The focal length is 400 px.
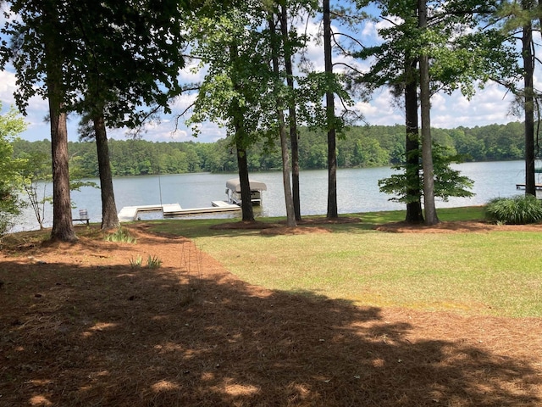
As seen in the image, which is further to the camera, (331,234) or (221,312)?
(331,234)

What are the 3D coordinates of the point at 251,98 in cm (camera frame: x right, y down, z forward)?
(-57, -313, 1211)

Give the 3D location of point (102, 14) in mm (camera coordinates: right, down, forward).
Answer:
(-1837, -2059, 4422)

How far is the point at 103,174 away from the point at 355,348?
1076cm

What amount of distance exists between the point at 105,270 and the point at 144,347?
3.17 metres

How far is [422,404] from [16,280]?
516 centimetres

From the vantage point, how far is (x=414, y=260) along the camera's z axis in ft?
25.4

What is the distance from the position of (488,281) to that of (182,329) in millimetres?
4559

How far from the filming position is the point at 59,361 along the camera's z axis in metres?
3.31

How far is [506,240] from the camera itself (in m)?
9.47

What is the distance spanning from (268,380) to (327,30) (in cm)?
1614

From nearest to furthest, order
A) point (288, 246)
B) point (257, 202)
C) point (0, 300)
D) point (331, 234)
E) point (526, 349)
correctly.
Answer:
point (526, 349) → point (0, 300) → point (288, 246) → point (331, 234) → point (257, 202)

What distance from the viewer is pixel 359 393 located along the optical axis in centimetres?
287

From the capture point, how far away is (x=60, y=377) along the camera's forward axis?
3.05 m

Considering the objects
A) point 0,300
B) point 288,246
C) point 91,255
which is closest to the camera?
point 0,300

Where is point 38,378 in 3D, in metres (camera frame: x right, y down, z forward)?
(-1.73, 1.30, 3.01)

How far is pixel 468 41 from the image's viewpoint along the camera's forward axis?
11875 millimetres

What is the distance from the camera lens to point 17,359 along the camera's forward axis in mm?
3270

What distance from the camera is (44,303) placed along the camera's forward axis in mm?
4500

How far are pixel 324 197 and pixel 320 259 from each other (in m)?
28.7

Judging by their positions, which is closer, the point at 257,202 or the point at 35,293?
the point at 35,293

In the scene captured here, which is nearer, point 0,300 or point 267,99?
point 0,300

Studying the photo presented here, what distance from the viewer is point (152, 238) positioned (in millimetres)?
11430
